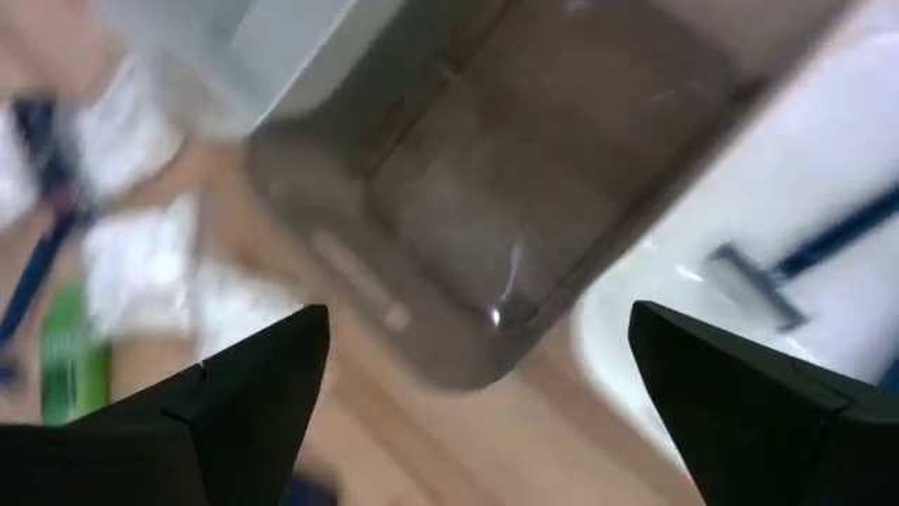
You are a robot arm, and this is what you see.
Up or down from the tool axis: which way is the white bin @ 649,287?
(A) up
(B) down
B
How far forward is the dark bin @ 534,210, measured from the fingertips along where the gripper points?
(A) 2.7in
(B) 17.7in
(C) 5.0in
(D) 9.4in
C
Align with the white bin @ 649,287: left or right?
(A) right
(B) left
A
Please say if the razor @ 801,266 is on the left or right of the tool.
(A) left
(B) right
B
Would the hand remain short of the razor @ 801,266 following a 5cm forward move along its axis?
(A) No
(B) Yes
B
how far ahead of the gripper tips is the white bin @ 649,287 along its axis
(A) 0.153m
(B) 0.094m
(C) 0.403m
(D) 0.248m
B
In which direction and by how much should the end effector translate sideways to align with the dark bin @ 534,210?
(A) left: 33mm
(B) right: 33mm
B
